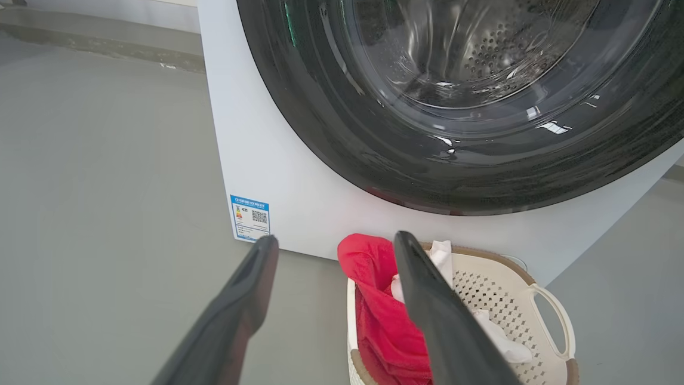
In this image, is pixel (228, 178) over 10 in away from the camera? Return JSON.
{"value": true}

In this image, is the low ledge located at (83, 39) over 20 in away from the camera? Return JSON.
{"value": true}

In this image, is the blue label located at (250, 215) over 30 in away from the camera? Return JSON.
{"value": false}

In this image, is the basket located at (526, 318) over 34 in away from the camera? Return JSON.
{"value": false}

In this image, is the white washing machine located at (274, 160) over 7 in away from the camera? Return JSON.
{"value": true}

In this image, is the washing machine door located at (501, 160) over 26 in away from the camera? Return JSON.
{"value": false}

